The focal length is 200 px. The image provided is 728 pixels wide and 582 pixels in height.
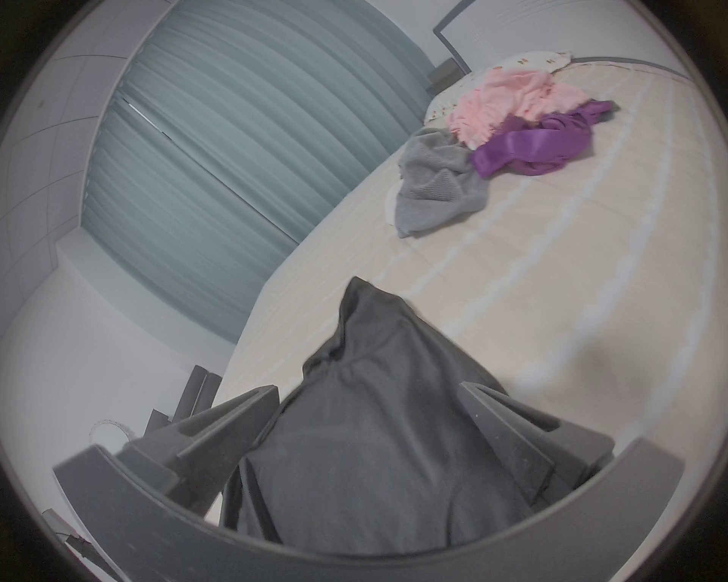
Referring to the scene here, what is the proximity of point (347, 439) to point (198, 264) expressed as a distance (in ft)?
6.806

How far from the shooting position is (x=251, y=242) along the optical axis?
4.830ft

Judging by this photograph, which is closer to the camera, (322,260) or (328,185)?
(322,260)

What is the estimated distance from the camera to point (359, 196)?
80.5 centimetres

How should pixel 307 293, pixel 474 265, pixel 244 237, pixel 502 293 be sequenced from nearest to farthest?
1. pixel 502 293
2. pixel 474 265
3. pixel 307 293
4. pixel 244 237

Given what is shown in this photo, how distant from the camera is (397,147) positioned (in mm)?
1192

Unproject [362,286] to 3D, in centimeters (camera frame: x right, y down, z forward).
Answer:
(-0.1, -0.7, 28.0)

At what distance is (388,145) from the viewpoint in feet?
3.869

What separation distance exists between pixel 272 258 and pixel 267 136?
961 millimetres

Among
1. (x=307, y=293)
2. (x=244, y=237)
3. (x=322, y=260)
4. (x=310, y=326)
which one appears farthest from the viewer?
(x=244, y=237)

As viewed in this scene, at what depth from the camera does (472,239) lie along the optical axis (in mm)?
204

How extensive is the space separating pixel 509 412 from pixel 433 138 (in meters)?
0.330

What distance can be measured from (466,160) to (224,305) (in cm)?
228.9

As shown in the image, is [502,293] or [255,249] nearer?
[502,293]

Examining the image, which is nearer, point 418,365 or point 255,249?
point 418,365

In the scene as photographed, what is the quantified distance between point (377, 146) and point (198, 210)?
1.480 metres

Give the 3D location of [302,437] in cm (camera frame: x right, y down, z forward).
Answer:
(-7.4, 17.8, 19.9)

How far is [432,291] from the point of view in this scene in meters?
0.207

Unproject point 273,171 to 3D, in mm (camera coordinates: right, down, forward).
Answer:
(-642, -857, 1189)

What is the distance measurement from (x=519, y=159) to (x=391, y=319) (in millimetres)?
257

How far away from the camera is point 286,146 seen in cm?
110.5

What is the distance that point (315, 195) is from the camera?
133.6 centimetres

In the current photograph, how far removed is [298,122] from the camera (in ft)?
3.357
